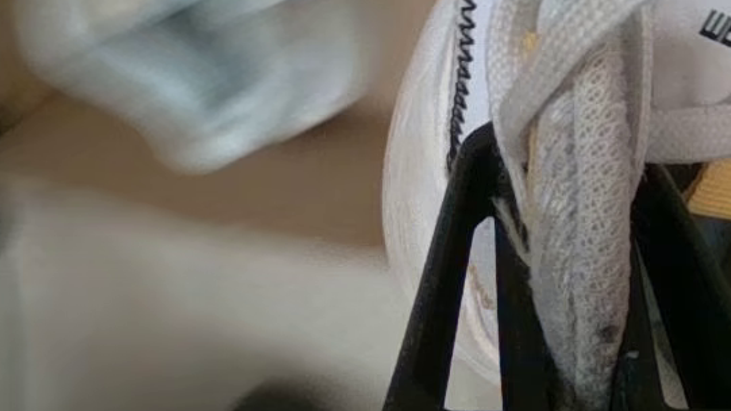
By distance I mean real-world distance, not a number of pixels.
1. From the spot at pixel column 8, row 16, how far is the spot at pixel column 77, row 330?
Approx. 11.8 inches
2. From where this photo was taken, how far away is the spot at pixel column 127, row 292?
Approx. 25.2 inches
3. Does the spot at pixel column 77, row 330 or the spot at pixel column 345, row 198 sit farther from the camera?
The spot at pixel column 77, row 330
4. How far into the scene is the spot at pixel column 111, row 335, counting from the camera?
Approx. 26.3 inches
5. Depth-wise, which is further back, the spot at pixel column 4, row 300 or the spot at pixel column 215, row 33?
The spot at pixel column 4, row 300
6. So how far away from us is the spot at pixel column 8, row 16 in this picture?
Approx. 17.5 inches
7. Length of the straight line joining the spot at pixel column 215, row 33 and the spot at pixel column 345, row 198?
Approx. 3.8 inches
